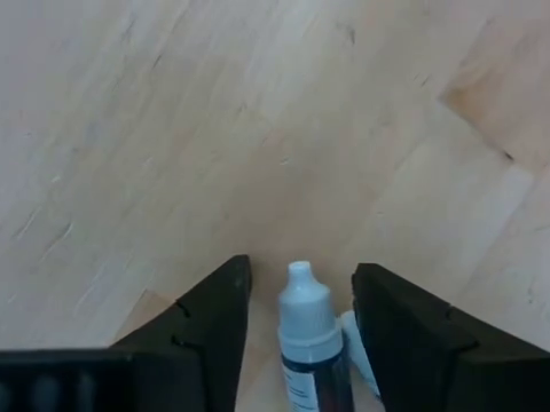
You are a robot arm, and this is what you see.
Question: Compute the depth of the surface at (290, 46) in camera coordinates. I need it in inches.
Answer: 3.8in.

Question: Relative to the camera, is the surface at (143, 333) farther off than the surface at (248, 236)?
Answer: No.

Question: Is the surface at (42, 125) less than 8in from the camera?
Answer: Yes.

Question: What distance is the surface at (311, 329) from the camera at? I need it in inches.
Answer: 3.9in.

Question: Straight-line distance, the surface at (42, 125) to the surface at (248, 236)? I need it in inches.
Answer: 2.3in.

